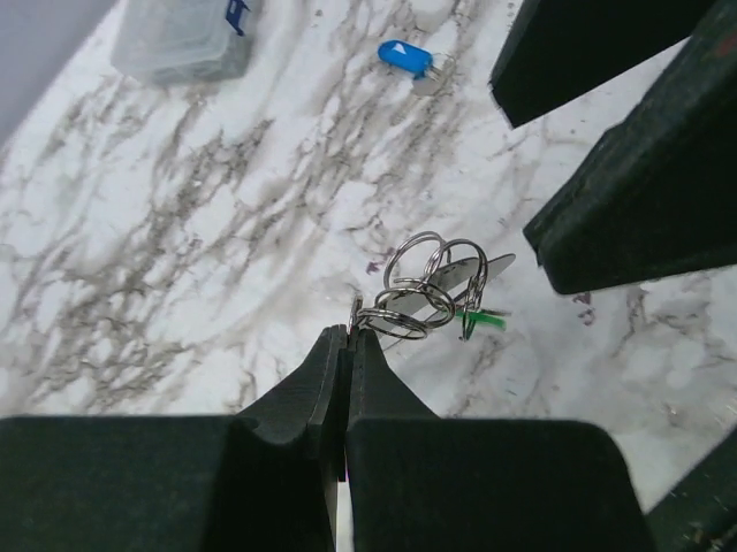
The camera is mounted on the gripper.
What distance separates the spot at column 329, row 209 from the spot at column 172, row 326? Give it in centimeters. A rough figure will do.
17
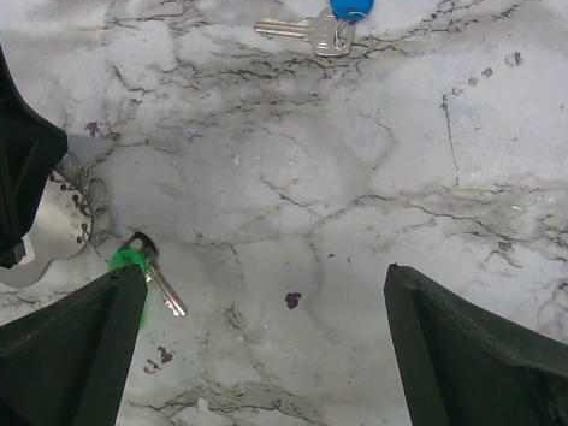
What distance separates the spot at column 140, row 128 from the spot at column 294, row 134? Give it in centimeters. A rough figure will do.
9
